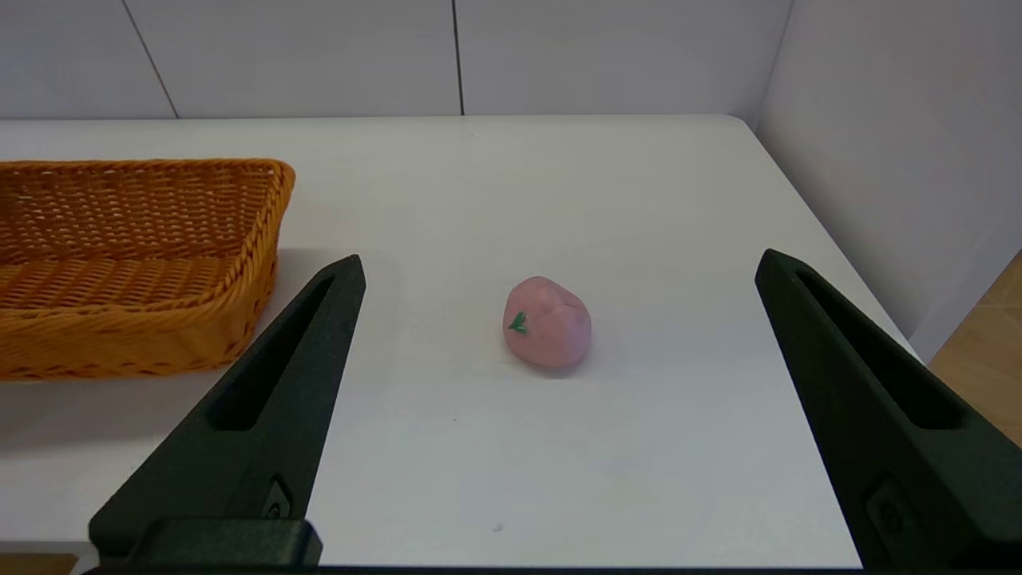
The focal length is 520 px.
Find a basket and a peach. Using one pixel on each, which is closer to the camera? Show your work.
Basket: pixel (136, 263), depth ≈ 41.7 cm
Peach: pixel (548, 322), depth ≈ 30.7 cm
Compare the depths: 30.7 < 41.7
Closer to the camera: peach
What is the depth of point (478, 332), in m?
0.357
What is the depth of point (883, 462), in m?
0.077
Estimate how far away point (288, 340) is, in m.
0.093
